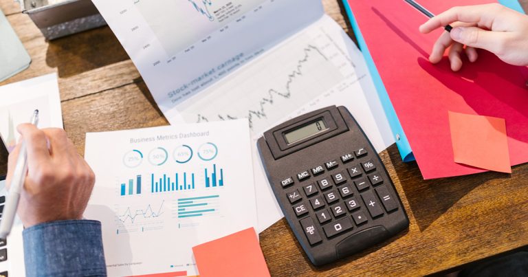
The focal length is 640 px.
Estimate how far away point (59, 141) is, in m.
0.774
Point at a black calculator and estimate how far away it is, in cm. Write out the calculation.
Location: (331, 184)
Edge pixels: (291, 119), (369, 246)
Apparent size = sqrt((369 - 291)^2 + (246 - 119)^2) = 149 px
Actual size ≈ 18.9 cm
Depth = focal length * actual size / apparent size = 640 * 18.9 / 149 = 81.2 cm
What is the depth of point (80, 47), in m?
0.946
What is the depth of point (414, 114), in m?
0.847
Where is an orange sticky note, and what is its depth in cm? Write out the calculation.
Location: (480, 141)
Edge pixels: (449, 115), (511, 168)
Apparent size = sqrt((511 - 449)^2 + (168 - 115)^2) = 82 px
Actual size ≈ 10.5 cm
Depth = focal length * actual size / apparent size = 640 * 10.5 / 82 = 82.0 cm
